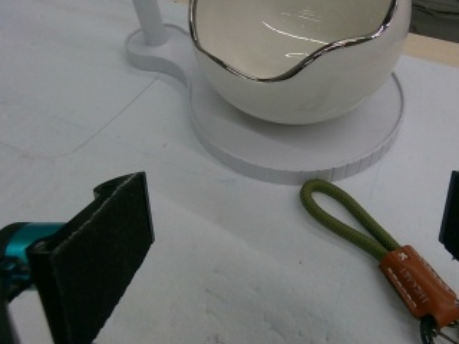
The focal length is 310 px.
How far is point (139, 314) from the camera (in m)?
0.159
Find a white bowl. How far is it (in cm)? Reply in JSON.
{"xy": [342, 49], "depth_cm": 14.6}
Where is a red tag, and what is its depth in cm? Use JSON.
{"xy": [428, 297], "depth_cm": 14.9}
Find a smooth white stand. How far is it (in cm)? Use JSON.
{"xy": [281, 154], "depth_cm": 20.5}
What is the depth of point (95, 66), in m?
0.288
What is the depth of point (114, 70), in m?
0.283
